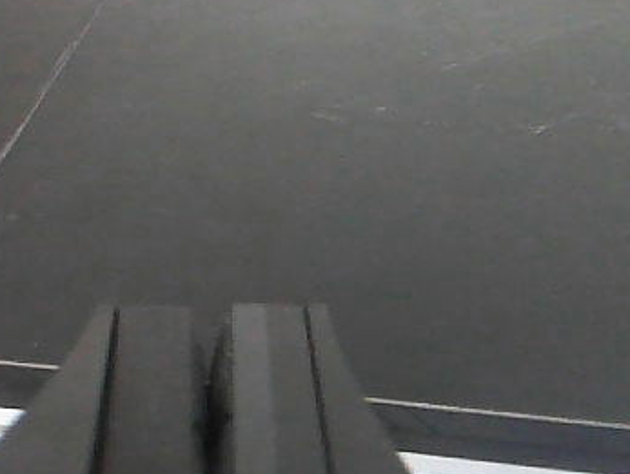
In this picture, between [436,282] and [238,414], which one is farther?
[436,282]

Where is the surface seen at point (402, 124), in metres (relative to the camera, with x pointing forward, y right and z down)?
(0.411, 0.040, -0.051)

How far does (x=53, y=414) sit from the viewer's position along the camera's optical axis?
8.8cm

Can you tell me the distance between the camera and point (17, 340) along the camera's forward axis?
306 mm

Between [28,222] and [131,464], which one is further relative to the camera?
[28,222]

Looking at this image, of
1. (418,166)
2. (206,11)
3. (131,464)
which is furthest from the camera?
(206,11)

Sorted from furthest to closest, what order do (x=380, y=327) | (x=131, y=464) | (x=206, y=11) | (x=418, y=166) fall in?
(x=206, y=11), (x=418, y=166), (x=380, y=327), (x=131, y=464)

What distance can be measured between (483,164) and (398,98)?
63 mm

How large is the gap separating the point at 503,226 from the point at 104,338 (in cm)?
27.0

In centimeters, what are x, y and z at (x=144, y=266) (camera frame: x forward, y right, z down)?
(33.5, -6.4, 1.1)

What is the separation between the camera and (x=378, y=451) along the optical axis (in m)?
0.09

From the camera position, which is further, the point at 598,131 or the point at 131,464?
the point at 598,131

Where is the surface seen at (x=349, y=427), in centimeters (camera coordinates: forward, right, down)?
(9.1, 0.3, 1.8)

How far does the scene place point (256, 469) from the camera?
3.27 inches

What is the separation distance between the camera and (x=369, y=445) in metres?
0.09

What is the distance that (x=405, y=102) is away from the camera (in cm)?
42.5

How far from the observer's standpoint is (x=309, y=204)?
1.196 ft

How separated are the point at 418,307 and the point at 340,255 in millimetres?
37

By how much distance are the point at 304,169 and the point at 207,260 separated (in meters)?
0.07

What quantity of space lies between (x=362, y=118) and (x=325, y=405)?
12.94 inches

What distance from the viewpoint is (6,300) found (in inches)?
12.65

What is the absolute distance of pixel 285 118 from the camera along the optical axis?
414 mm

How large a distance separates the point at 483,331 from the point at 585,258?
0.181 feet
